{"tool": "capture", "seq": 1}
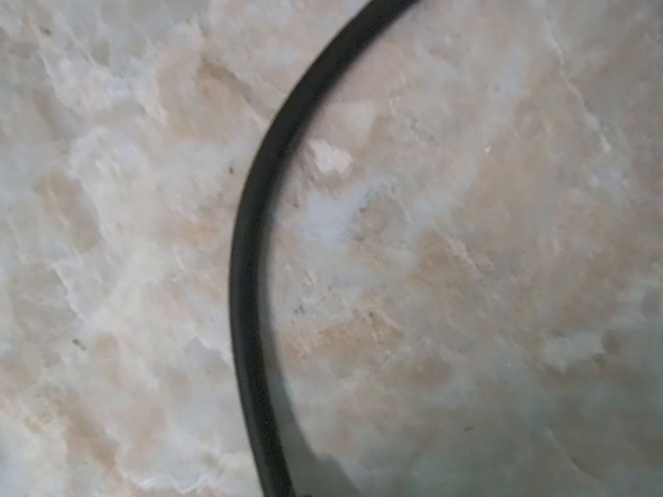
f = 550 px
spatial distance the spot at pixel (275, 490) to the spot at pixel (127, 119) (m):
0.070
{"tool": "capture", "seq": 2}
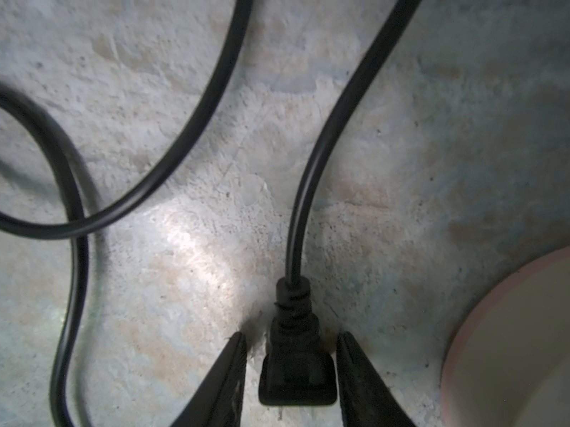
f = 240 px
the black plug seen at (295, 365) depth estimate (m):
0.080
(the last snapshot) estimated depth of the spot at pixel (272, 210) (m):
0.085
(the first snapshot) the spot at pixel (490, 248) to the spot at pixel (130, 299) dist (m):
0.067
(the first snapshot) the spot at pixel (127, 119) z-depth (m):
0.108
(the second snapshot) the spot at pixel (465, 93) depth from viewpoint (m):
0.074
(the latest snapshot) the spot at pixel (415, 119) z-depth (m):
0.076
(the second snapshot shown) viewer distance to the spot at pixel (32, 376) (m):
0.105
